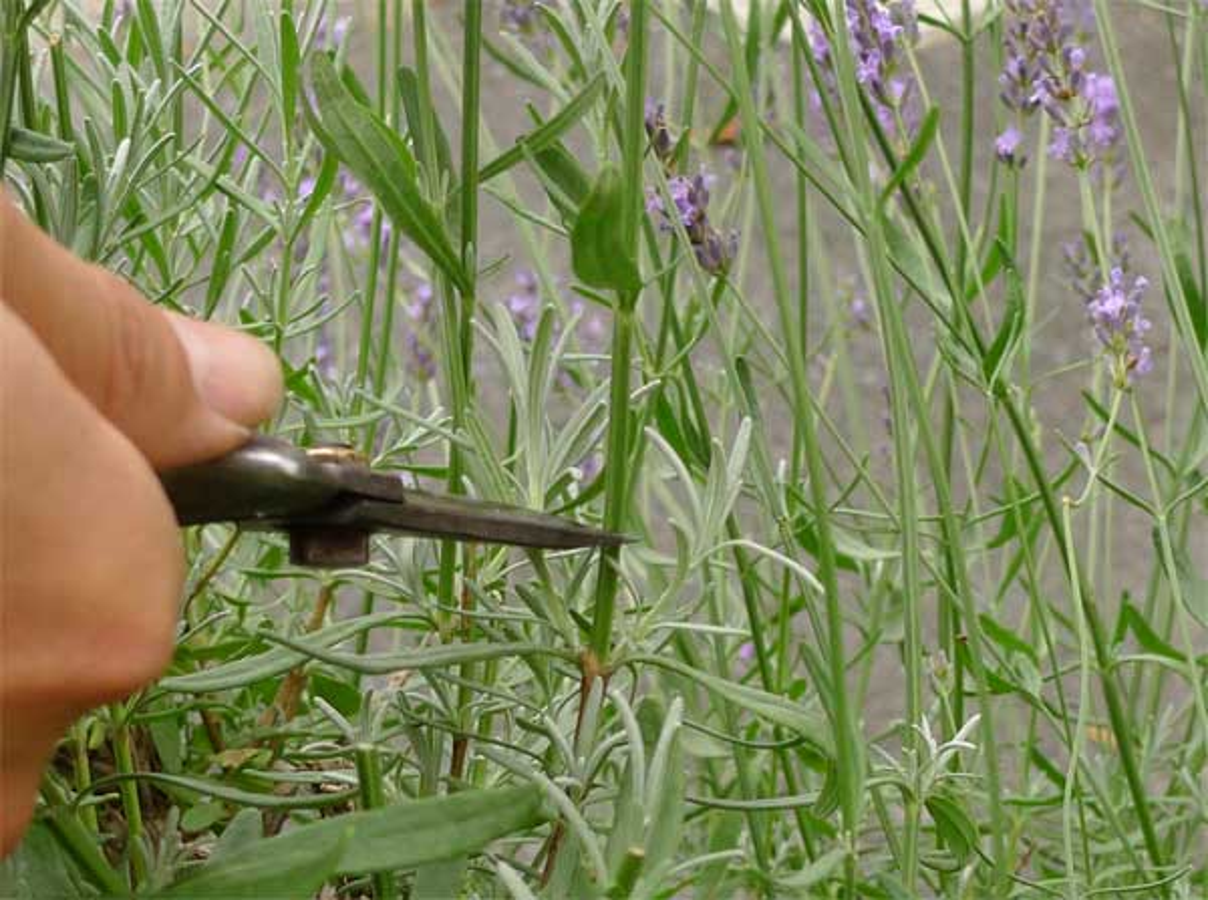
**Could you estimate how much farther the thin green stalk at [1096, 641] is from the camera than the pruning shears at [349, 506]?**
216mm more distance.

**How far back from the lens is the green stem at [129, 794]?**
Somewhere near 630mm.

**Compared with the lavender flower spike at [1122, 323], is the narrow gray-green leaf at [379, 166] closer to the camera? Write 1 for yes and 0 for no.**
1

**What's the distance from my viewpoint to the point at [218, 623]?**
I'd estimate 751mm.

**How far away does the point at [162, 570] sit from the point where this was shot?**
452mm or so.

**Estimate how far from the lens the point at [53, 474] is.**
438mm, roughly.

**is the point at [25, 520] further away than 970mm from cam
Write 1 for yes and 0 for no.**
0

